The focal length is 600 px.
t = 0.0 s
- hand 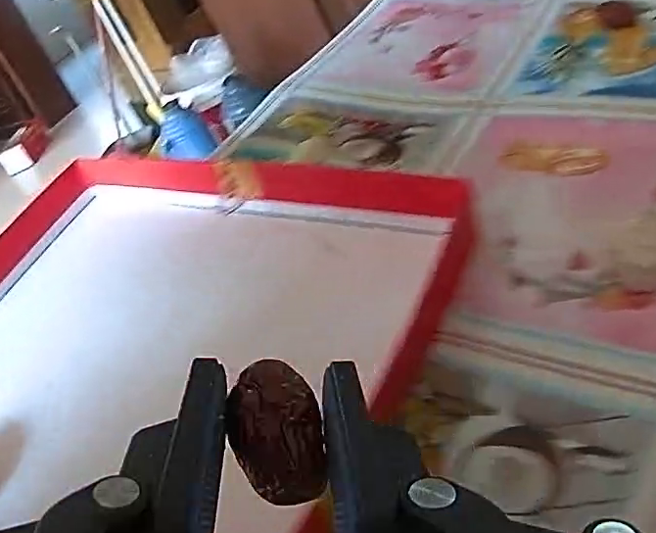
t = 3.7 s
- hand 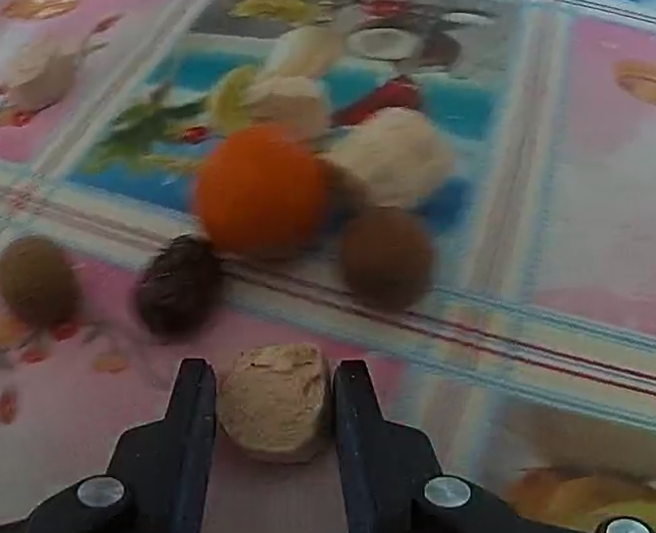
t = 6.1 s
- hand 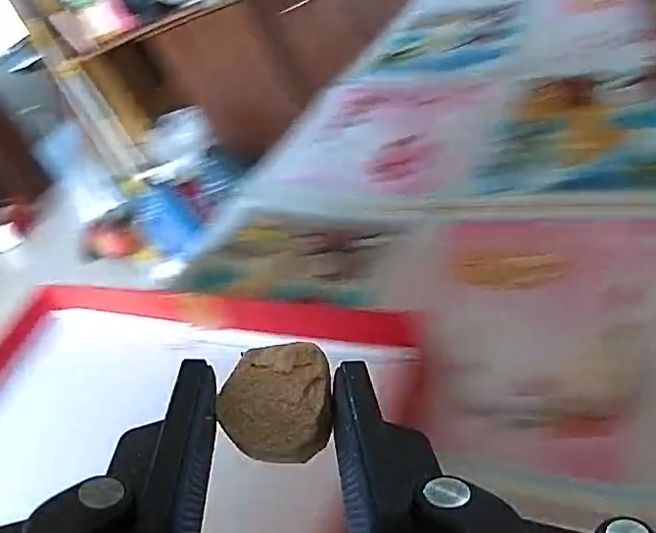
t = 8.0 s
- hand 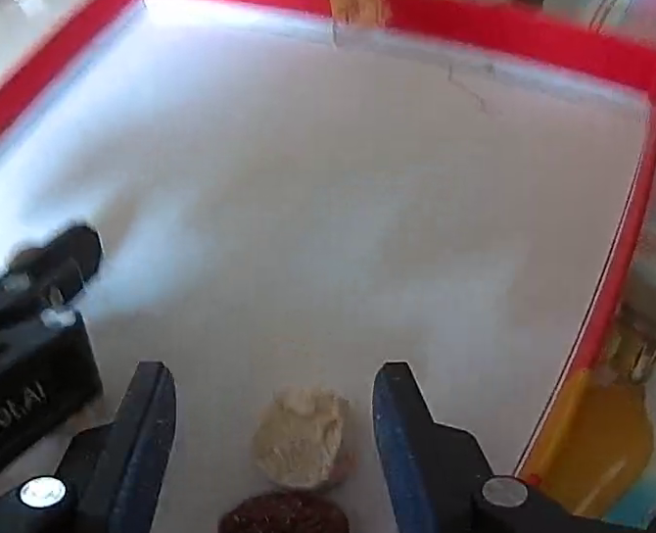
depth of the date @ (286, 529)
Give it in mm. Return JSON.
{"answer_mm": 127}

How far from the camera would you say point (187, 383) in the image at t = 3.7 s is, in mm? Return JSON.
{"answer_mm": 110}

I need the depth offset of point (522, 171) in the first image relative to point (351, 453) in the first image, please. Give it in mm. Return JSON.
{"answer_mm": 176}

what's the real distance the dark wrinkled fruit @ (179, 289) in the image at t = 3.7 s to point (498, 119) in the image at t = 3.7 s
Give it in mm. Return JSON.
{"answer_mm": 108}

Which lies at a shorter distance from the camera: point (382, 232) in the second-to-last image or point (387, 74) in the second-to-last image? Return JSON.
{"answer": "point (382, 232) in the second-to-last image"}

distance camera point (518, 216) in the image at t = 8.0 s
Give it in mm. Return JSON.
{"answer_mm": 173}

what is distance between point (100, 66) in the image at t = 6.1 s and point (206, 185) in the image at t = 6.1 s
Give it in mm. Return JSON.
{"answer_mm": 671}

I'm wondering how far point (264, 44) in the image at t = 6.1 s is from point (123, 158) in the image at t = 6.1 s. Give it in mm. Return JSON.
{"answer_mm": 931}

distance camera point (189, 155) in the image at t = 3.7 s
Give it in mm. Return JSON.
{"answer_mm": 182}

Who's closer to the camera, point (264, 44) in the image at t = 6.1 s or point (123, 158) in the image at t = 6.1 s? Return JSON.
{"answer": "point (264, 44) in the image at t = 6.1 s"}

